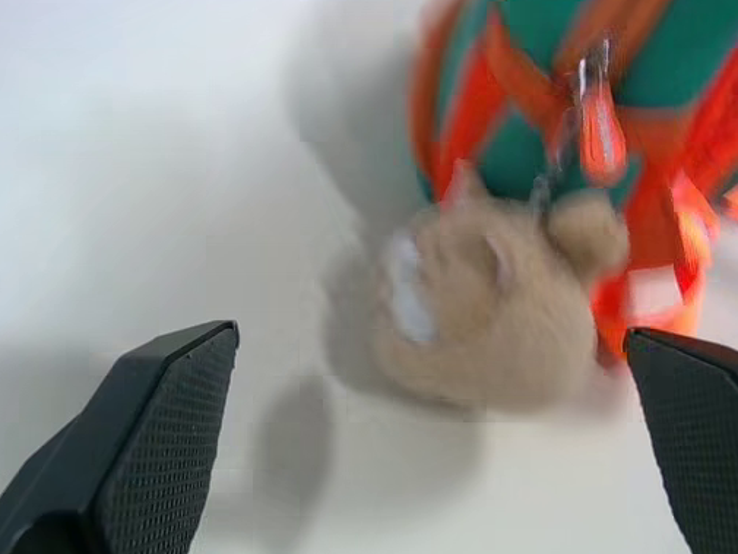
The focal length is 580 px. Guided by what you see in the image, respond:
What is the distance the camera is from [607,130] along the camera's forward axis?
0.447 ft

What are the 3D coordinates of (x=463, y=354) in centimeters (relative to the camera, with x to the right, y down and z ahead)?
(2.5, 2.0, 15.0)

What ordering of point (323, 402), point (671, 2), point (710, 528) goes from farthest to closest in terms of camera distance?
point (323, 402) → point (671, 2) → point (710, 528)

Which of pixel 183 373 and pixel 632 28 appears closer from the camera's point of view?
pixel 183 373

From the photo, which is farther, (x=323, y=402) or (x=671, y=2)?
(x=323, y=402)

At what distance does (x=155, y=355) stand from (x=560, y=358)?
10.2 cm

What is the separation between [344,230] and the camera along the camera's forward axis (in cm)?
20.1

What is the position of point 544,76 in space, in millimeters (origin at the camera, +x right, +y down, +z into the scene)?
(44, -50, 144)

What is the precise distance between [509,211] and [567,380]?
4.7cm

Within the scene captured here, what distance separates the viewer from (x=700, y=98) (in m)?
0.139

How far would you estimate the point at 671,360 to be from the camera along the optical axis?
0.290 feet

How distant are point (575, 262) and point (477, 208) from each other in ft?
0.098

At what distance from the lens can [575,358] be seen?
146 millimetres

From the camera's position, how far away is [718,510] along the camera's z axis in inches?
2.81

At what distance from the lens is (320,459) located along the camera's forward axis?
0.530ft

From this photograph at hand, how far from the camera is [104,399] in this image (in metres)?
0.071

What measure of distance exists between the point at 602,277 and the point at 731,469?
8.5cm

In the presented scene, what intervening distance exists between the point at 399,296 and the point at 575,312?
0.047m

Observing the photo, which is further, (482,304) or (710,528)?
(482,304)

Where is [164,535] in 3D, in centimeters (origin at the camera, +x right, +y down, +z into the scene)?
(-2.6, 3.3, 7.3)

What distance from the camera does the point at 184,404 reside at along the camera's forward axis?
0.080m

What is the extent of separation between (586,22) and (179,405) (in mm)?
120

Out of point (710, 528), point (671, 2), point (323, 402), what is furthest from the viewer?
point (323, 402)
